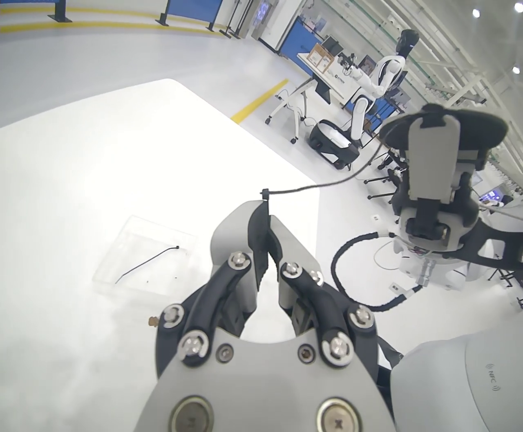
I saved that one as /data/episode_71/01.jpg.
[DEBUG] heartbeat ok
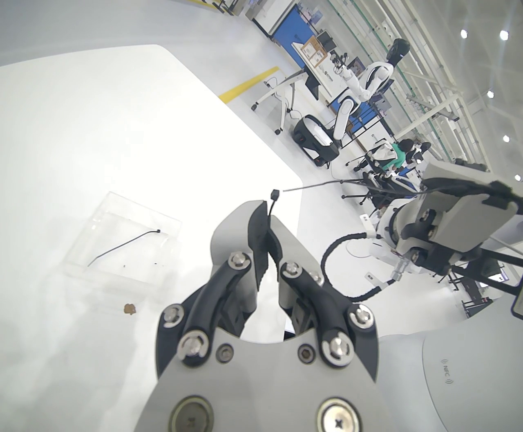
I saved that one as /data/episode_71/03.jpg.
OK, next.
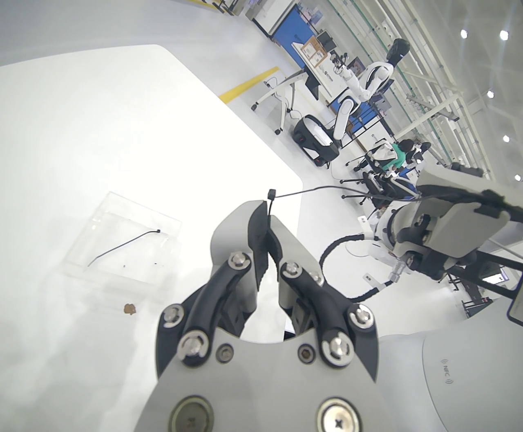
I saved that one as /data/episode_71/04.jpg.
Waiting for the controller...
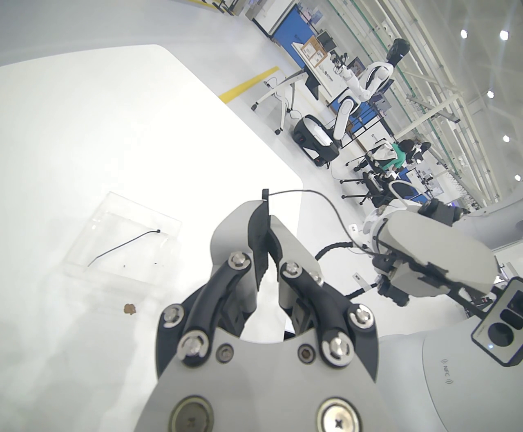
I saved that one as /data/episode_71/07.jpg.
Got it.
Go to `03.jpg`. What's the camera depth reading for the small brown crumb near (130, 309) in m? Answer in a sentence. Looking through the camera, the small brown crumb near (130, 309) is about 0.22 m away.
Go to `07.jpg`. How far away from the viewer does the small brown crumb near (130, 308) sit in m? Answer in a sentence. The depth of the small brown crumb near (130, 308) is 0.22 m.
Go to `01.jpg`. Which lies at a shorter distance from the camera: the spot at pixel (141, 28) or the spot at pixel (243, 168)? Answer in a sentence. Looking at the spot at pixel (141, 28) and the spot at pixel (243, 168), what sits nearer the lens is the spot at pixel (243, 168).
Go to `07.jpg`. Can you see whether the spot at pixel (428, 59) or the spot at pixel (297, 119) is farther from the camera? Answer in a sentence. Of the pair the spot at pixel (428, 59) and the spot at pixel (297, 119), the one farther out is the spot at pixel (428, 59).
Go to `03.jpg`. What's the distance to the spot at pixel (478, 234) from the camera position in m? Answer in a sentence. The spot at pixel (478, 234) appears at a camera distance of 0.10 m.
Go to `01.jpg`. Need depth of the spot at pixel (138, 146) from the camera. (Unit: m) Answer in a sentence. Seen from the camera, the spot at pixel (138, 146) lies at a depth of 0.38 m.
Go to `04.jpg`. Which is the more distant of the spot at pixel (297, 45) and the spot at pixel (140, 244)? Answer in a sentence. Between the spot at pixel (297, 45) and the spot at pixel (140, 244), the more distant from the lens is the spot at pixel (297, 45).
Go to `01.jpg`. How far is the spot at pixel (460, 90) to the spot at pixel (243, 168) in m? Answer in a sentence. The straight-line distance between the spot at pixel (460, 90) and the spot at pixel (243, 168) is 6.64 m.
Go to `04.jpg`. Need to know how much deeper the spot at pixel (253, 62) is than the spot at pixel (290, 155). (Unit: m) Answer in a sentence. The difference in camera distance, the spot at pixel (253, 62) minus the spot at pixel (290, 155), is 0.79 m.
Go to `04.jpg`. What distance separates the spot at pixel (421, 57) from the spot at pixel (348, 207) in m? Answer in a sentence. Measured in 3D, the distance from the spot at pixel (421, 57) to the spot at pixel (348, 207) is 4.53 m.
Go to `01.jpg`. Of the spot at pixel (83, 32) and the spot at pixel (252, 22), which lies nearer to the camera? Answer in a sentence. The nearer to the camera, of the spot at pixel (83, 32) and the spot at pixel (252, 22), is the spot at pixel (83, 32).
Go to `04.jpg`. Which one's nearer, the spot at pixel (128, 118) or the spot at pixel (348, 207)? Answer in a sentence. Comparing the spot at pixel (128, 118) and the spot at pixel (348, 207), the smaller distance from the camera belongs to the spot at pixel (128, 118).
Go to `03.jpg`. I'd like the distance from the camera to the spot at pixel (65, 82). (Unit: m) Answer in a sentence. From where the picture was taken, the spot at pixel (65, 82) is about 0.29 m away.
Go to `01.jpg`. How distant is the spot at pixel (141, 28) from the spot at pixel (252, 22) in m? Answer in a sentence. The distance from the spot at pixel (252, 22) to the spot at pixel (141, 28) is 3.16 m.
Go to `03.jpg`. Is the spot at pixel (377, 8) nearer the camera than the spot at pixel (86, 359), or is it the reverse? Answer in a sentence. Between the spot at pixel (377, 8) and the spot at pixel (86, 359), the one more in the foreground is the spot at pixel (86, 359).
